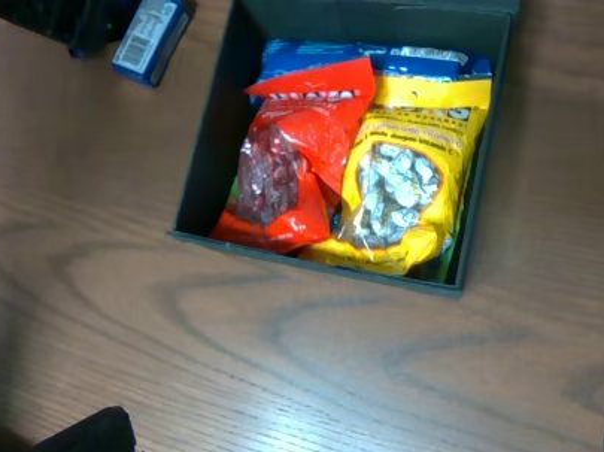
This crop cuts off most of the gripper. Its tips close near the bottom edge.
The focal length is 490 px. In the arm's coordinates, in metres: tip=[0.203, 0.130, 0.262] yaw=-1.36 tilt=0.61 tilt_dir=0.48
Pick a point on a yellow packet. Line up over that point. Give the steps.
Yellow packet: pixel (415, 143)
Spot straight below the gripper: (430, 370)
Error right in the picture ≈ -0.005 m
Error up in the picture ≈ 0.150 m
Picture right, in the arm's axes = (cos(yaw), sin(yaw)) = (cos(-1.36), sin(-1.36)) = (0.209, -0.978)
Picture up, in the arm's axes = (-sin(yaw), cos(yaw)) = (0.978, 0.209)
Move = error right × picture right + error up × picture up = -0.005 × (0.209, -0.978) + 0.150 × (0.978, 0.209) = (0.146, 0.036) m
Target = tip + move = (0.203, 0.130) + (0.146, 0.036) = (0.349, 0.166) m
Length of the move = √(0.146² + 0.036²) = 0.150 m
Lined up already (within 0.02 m)? 0.150 ≥ 0.02, so no
